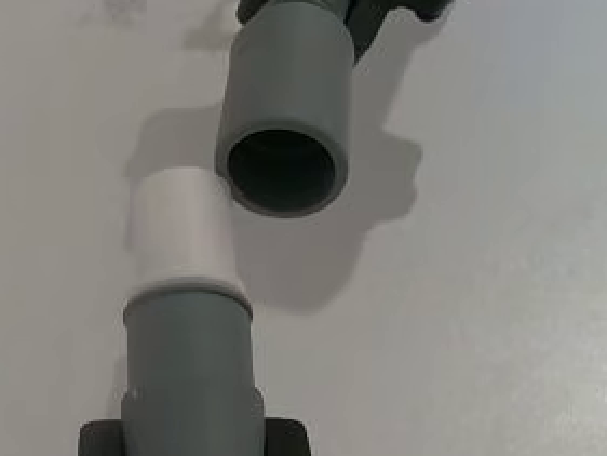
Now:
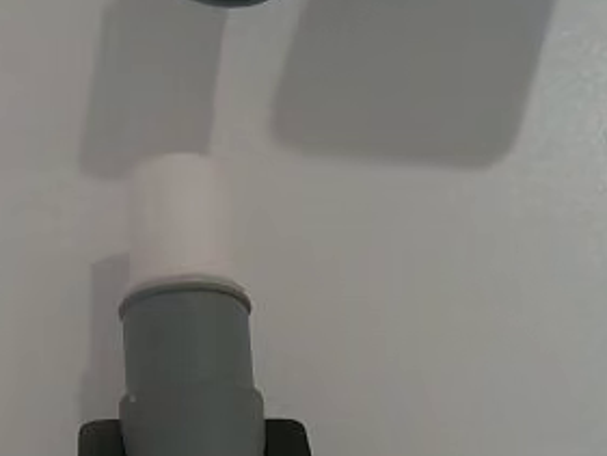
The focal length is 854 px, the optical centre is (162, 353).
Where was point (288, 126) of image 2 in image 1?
hidden
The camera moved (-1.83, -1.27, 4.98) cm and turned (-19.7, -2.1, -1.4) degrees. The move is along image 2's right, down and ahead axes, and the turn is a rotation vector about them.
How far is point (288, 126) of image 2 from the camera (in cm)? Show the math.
In image 1: hidden, so can't triangulate
Estimated depth ≈ 20.1 cm
